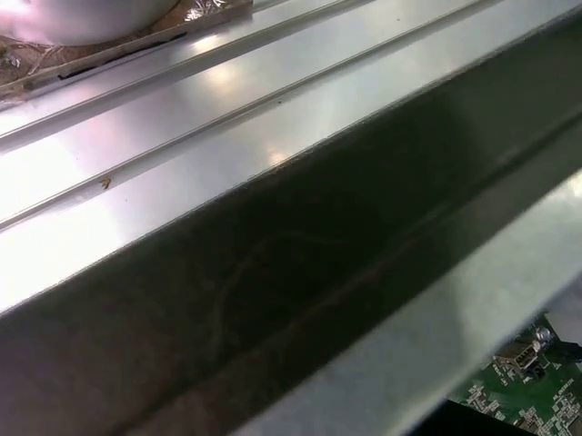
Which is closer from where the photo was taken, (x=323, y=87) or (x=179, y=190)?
(x=179, y=190)

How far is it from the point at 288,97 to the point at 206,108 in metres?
0.050

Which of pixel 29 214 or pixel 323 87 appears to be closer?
pixel 29 214

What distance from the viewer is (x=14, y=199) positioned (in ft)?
0.572

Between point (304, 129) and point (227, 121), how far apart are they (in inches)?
1.79

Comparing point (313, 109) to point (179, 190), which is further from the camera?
point (313, 109)

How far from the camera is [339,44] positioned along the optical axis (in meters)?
0.234

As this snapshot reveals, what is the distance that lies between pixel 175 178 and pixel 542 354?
0.226m

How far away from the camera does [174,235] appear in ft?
0.616

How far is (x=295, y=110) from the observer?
0.715 feet

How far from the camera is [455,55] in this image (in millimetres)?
253

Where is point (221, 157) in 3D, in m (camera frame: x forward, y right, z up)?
(0.202, -0.039, 0.036)

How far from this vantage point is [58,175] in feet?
0.594

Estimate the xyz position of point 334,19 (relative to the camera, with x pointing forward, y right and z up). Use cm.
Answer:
(23.7, 2.9, 13.5)

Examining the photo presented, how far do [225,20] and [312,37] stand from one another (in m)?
0.055

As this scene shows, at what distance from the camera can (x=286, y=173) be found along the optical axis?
208 millimetres

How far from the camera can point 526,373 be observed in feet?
0.637

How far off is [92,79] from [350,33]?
16.2 cm

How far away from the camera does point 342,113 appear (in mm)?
224

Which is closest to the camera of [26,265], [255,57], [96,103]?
[26,265]

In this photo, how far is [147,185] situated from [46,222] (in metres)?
0.051

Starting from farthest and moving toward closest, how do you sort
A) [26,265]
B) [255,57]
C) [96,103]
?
1. [255,57]
2. [96,103]
3. [26,265]

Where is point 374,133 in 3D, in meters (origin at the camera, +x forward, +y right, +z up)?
(0.225, 0.052, 0.056)
